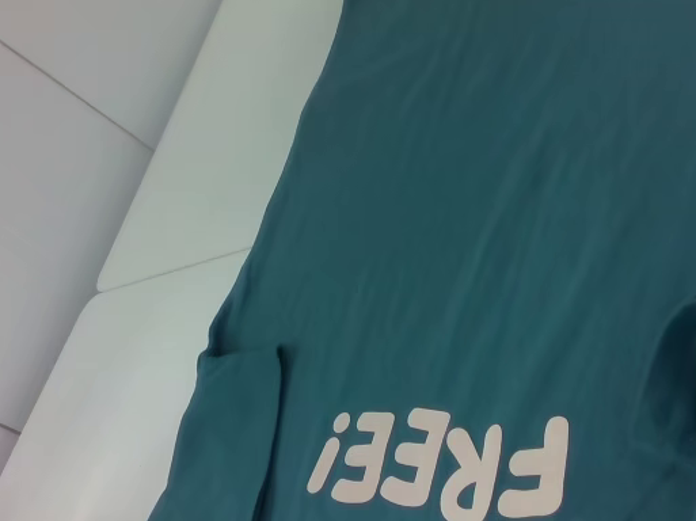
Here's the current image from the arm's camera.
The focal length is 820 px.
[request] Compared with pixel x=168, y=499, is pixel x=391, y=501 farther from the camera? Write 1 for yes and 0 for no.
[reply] 0
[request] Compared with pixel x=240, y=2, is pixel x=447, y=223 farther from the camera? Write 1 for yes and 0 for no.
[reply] 0
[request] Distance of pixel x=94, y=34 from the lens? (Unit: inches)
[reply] 40.8 in
